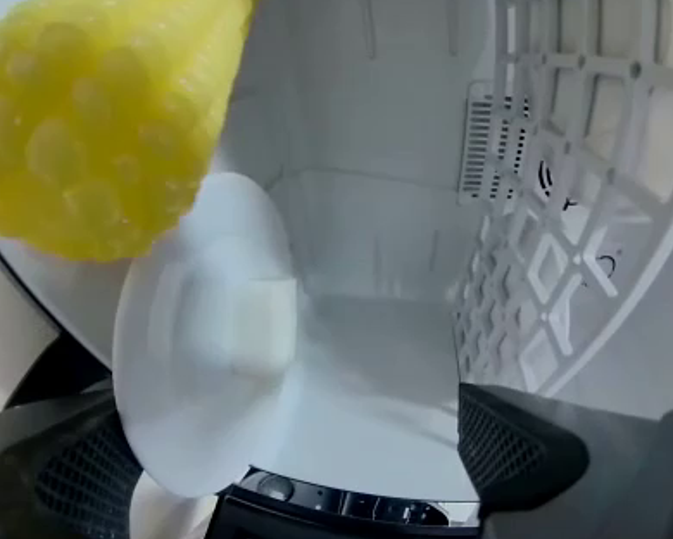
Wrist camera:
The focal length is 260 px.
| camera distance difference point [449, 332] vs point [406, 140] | 6.6 cm |
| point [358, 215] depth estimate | 23.7 cm |
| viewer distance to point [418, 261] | 26.4 cm |
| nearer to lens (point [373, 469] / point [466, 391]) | Point [466, 391] |
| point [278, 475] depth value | 17.4 cm |
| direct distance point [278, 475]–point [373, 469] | 7.4 cm |
